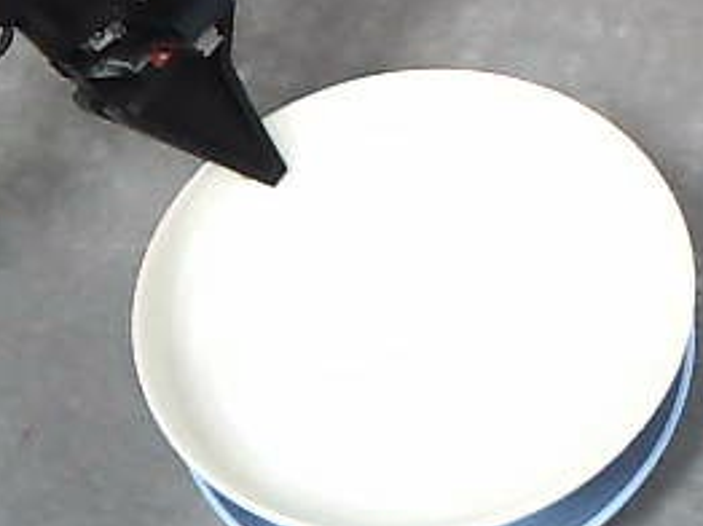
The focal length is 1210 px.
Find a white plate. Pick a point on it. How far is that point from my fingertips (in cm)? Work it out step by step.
Where the fingertips would meet: at (353, 496), depth ≈ 12.3 cm
White plate: at (395, 344), depth ≈ 44.6 cm
Ahead = object depth − fingertip depth = 44.6 − 12.3 = 32.3 cm
Right of the fingertips ≈ 1.8 cm
Down from the fingertips ≈ 2.2 cm
Straight-line distance = √(ahead² + right² + down²) = √(32.3² + 1.8² + 2.2²) = 32.4 cm
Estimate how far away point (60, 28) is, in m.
0.42
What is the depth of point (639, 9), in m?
0.56
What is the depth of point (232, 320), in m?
0.47
